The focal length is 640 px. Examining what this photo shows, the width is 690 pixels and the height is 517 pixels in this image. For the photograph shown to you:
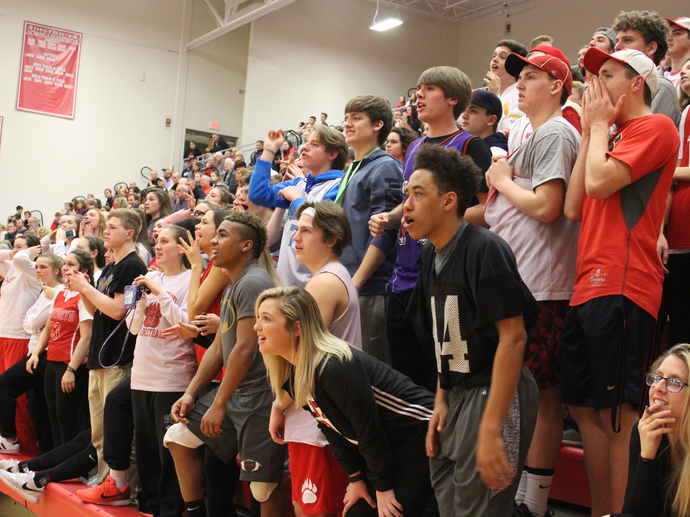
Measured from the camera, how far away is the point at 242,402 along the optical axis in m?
2.87

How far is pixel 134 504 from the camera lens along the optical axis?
12.2 feet

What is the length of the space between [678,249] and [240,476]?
200cm

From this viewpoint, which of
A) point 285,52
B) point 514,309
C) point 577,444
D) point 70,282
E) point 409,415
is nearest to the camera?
point 514,309

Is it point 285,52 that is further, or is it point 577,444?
point 285,52

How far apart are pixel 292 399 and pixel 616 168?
145 cm

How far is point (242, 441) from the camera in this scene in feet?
9.21

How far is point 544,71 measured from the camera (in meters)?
2.39

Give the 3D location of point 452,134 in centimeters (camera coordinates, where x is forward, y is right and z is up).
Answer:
(278, 47, 54)

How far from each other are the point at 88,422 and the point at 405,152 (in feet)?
9.48

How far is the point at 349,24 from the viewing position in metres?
16.9

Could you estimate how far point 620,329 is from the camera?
189cm

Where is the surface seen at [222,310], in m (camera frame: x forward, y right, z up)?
(2.99, -0.57, -0.24)

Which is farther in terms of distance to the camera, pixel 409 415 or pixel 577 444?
pixel 577 444

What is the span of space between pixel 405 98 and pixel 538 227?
52.1 feet

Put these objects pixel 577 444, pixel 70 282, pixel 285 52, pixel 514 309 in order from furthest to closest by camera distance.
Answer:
pixel 285 52
pixel 70 282
pixel 577 444
pixel 514 309

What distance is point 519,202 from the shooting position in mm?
2197

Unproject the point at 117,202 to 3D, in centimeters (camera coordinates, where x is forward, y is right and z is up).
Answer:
(675, -240, 59)

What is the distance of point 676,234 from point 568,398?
80 cm

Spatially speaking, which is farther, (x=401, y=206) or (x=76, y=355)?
(x=76, y=355)

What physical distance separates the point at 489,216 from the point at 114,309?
2462 millimetres

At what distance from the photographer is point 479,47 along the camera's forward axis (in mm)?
17420

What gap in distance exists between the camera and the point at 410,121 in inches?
325
